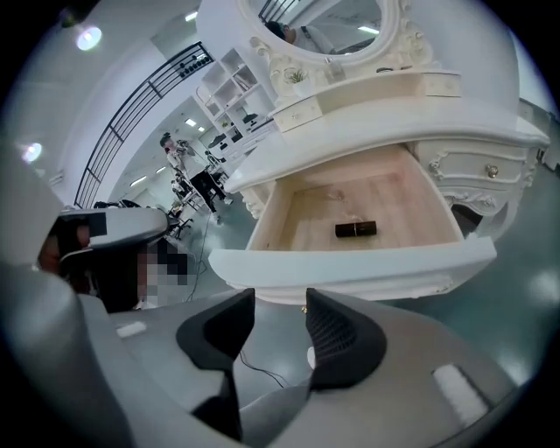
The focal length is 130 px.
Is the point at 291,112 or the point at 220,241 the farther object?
the point at 220,241

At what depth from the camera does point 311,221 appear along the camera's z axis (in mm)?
303

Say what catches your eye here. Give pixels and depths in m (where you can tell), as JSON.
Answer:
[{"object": "small dark tube", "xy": [355, 230], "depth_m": 0.216}, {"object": "drawer", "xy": [350, 262]}, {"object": "white dressing table", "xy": [395, 131]}]

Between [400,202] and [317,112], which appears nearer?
[400,202]

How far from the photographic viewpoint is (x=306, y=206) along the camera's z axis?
1.125 feet

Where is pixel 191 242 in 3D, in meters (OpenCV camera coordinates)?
(-1.743, 0.434, 2.298)

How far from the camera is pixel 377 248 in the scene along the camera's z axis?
19.3cm

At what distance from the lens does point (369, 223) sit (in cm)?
20.5

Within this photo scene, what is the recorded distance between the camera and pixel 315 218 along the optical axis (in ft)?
0.996

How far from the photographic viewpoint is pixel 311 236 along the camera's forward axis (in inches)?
10.94

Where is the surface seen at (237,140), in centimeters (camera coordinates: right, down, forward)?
(-73.5, -139.4, 203.1)

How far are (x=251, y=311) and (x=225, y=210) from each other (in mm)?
2512

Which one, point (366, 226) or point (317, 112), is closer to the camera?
point (366, 226)

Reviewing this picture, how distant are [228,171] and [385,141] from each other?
2.982 m

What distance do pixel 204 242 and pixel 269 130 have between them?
1.935 metres

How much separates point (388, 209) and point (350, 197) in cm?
9.0

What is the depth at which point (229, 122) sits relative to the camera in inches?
69.95

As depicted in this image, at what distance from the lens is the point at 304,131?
0.354 metres
